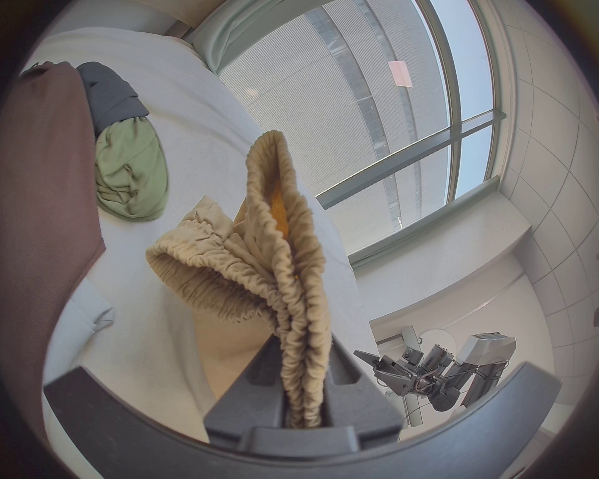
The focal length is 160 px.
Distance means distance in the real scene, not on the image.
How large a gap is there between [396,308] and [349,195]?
4.682 feet

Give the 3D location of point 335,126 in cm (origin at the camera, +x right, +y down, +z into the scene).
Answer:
(26.3, -83.2, 102.3)

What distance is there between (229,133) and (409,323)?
108.12 inches

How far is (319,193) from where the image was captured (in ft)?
4.85

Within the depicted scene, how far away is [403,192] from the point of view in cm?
147.1

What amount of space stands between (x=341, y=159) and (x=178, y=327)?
4.674 feet

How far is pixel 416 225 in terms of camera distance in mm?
1717

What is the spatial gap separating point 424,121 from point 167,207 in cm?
183.7

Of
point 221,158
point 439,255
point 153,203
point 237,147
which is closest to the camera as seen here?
point 153,203

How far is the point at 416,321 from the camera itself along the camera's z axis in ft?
5.99

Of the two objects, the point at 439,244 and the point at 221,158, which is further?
the point at 439,244

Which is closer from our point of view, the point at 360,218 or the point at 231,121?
the point at 231,121

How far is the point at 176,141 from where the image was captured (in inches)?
8.57

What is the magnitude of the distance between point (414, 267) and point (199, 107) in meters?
2.28

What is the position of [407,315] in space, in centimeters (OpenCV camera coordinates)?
(155.4, 108.9, 191.3)

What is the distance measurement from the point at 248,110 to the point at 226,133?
2.284 feet

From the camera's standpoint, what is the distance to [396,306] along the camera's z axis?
1.66 meters

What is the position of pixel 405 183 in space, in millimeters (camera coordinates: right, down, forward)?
(1065, -564, 1390)

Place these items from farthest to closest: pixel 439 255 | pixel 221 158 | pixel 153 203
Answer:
pixel 439 255
pixel 221 158
pixel 153 203

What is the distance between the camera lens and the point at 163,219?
0.17 meters

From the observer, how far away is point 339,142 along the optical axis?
112.1cm

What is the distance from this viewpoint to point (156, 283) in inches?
5.17

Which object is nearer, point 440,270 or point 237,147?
point 237,147
